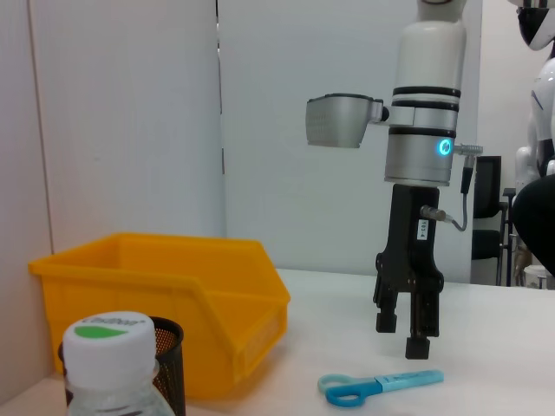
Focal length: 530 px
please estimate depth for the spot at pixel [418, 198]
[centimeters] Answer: 47.3 centimeters, roughly.
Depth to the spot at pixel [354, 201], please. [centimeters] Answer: 83.9 centimeters from the camera.
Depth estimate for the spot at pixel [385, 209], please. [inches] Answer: I'd say 32.4 inches.
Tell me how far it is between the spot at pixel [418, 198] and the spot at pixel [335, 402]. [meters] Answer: Looks like 0.194 meters.
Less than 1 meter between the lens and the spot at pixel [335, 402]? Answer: yes
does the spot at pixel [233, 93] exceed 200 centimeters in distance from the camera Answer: no
